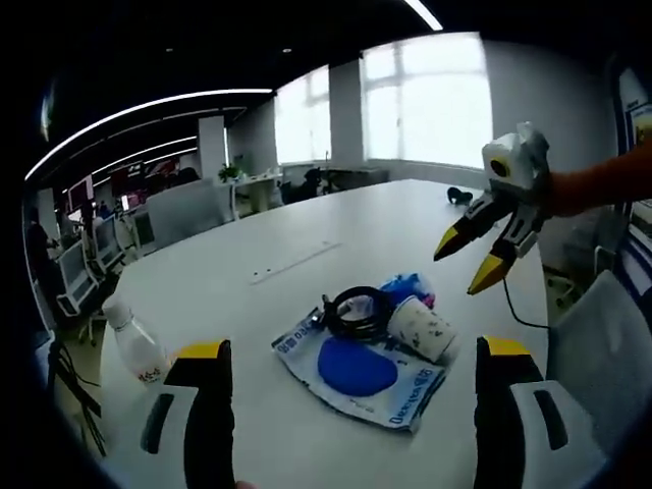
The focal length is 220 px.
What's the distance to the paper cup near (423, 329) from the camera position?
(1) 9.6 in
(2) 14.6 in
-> 1
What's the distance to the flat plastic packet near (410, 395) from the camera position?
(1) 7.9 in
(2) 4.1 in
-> 1
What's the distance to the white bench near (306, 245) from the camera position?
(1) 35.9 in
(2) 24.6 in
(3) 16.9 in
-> 2
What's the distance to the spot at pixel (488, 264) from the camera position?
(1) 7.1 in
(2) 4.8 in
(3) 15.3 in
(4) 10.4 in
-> 1
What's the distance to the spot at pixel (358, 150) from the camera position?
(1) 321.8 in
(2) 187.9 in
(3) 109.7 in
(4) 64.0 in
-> 3
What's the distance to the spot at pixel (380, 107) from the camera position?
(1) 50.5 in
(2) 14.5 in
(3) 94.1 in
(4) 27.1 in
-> 3
